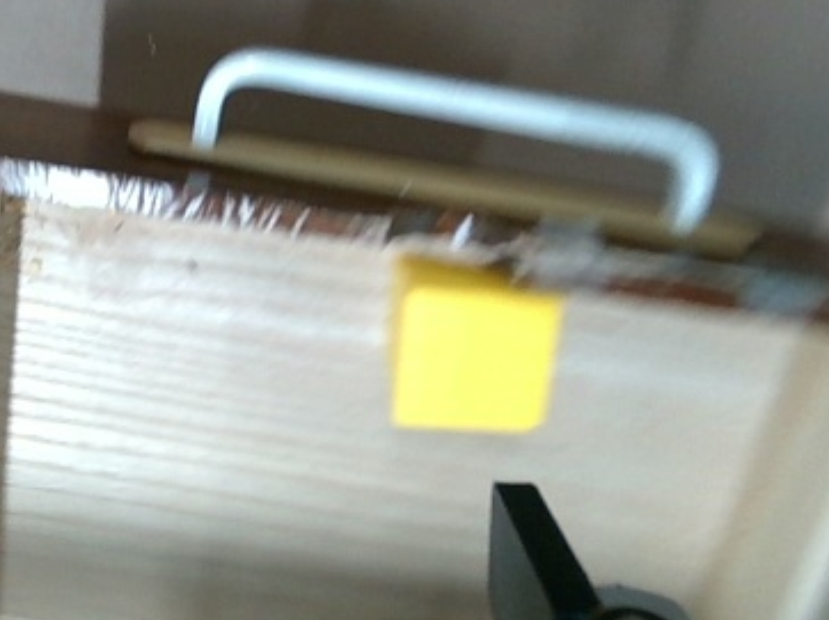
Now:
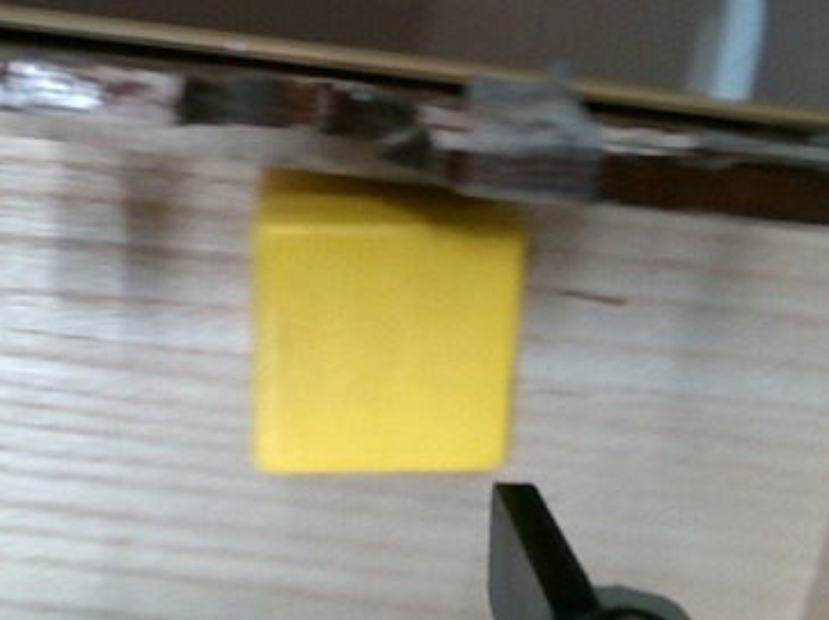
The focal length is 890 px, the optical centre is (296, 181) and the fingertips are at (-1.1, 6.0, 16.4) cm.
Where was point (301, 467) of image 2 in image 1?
[424, 423]
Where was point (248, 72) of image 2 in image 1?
[417, 209]
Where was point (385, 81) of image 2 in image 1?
[495, 215]
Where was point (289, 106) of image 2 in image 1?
[438, 229]
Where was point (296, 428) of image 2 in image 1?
[415, 403]
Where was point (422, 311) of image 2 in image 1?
[499, 342]
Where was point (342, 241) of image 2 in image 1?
[457, 303]
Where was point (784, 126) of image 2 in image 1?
[714, 256]
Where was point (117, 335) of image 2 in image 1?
[295, 331]
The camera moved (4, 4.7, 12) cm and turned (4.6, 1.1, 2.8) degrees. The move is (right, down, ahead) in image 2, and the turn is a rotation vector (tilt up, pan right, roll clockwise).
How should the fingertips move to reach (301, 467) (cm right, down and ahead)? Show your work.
Match in image 1: (424, 423)
Lens distortion: small
With the camera's turn undone = (424, 423) rotated by (-4.6, -1.1, -2.8) degrees = (423, 494)
Disparity in x = 423 - 301 = 122 px
Pixels from centre = 423 - 296 = 127 px
Depth = (focal length × move right - pixels from centre × move ahead) / disparity = (890 × 4 - 127 × 12) / 122 = (3560 - 1524) / 122 = 2036 / 122 = 16.7 cm
Right of the camera = (x - centre x) × depth / focal length = (301 - 296) × 16.7 / 890 = 0.1 cm
Down from the camera = (y - centre y) × depth / focal length = (467 - 181) × 16.7 / 890 = 5.4 cm
From the fingertips = (right, down, depth) - fingertips = (0.1, 5.4, 16.7) - (-1.1, 6.0, 16.4) = (1.2, -0.6, 0.3) cm
If I closed now, would that point be between the fingertips? yes
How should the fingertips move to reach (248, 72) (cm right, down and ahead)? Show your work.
Match in image 1: (417, 209)
Lens distortion: small
With the camera's turn undone = (417, 209) rotated by (-4.6, -1.1, -2.8) degrees = (403, 275)
Disparity in y = 275 - 72 = 203 px
Pixels from centre = 275 - 181 = 94 px
Depth = (focal length × move down - pixels from centre × move ahead) / disparity = (890 × 4.7 - 94 × 12) / 203 = (4183 - 1128) / 203 = 3055 / 203 = 15.0 cm
Right of the camera = (x - centre x) × depth / focal length = (248 - 296) × 15.0 / 890 = -0.8 cm
Down from the camera = (y - centre y) × depth / focal length = (72 - 181) × 15.0 / 890 = -1.8 cm
From the fingertips = (right, down, depth) - fingertips = (-0.8, -1.8, 15.0) - (-1.1, 6.0, 16.4) = (0.3, -7.8, -1.4) cm
If I closed now, would that point be between the fingertips? no
